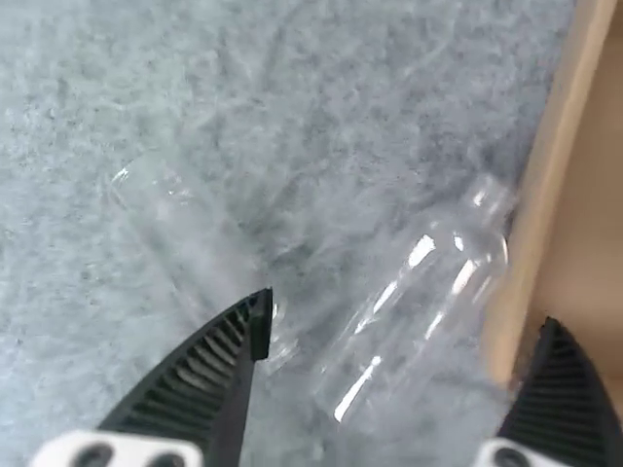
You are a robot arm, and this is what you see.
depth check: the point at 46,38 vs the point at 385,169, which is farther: The point at 46,38.
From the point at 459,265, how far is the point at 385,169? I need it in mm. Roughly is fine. 55 millimetres.
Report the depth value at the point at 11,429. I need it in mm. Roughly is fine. 269 millimetres.
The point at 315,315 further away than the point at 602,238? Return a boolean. True
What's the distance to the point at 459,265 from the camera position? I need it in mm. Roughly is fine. 193 millimetres.
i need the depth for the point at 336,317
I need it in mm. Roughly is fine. 209 millimetres.
